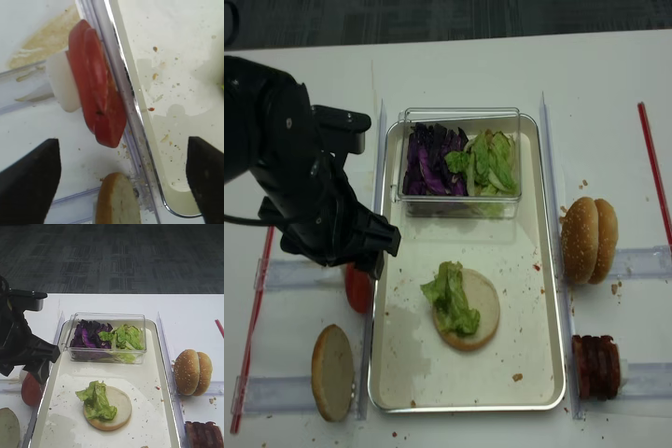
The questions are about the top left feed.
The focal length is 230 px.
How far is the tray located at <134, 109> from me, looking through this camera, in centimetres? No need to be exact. 21 centimetres
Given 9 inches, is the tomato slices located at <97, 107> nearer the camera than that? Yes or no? yes
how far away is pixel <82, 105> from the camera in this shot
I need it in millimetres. 157 millimetres
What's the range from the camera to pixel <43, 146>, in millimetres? 108 millimetres
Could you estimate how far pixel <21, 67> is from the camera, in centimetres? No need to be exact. 20 centimetres
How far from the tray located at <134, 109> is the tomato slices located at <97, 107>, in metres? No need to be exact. 0.07 metres
